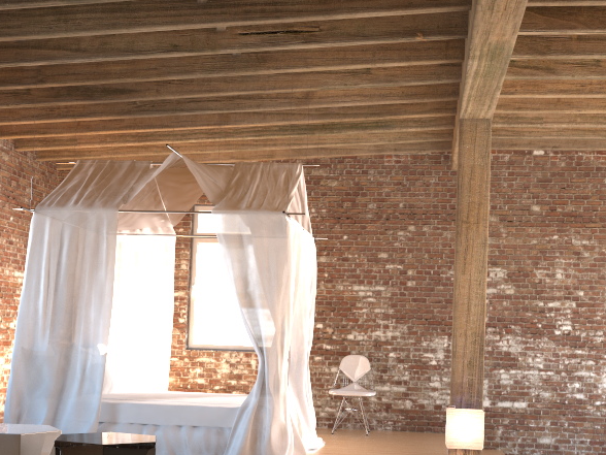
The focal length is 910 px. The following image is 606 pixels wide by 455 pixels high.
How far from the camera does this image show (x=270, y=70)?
7692 millimetres

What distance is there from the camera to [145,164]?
340 inches

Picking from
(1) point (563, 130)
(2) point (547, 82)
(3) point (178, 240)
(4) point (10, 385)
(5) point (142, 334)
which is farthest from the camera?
(3) point (178, 240)

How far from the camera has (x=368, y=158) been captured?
11.1 m

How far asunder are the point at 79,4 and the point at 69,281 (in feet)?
7.54

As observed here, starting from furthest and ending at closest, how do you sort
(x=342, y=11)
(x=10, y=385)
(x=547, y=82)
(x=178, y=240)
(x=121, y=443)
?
(x=178, y=240) > (x=547, y=82) > (x=10, y=385) > (x=342, y=11) > (x=121, y=443)

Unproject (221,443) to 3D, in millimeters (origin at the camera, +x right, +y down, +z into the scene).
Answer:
(-667, 1770, 7363)

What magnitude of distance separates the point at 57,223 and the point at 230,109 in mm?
2094

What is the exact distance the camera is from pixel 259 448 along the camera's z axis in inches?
285

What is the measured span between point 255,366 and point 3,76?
4672mm

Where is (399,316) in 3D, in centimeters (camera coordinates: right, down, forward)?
(116, 106, 1083)

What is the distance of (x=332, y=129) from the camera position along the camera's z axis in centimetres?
996

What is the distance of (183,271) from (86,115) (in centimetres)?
279

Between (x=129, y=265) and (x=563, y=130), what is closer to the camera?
(x=129, y=265)

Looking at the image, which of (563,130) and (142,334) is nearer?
(142,334)

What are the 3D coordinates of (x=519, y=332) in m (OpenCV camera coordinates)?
(2.56, 1.24, 10.62)

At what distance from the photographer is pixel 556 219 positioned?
10.7 m

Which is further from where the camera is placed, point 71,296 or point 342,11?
point 71,296

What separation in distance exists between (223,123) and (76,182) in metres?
1.84

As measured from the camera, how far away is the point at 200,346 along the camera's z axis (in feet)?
36.7

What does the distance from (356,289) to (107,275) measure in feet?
13.1

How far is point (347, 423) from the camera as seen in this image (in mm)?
10756

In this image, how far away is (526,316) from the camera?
1063cm
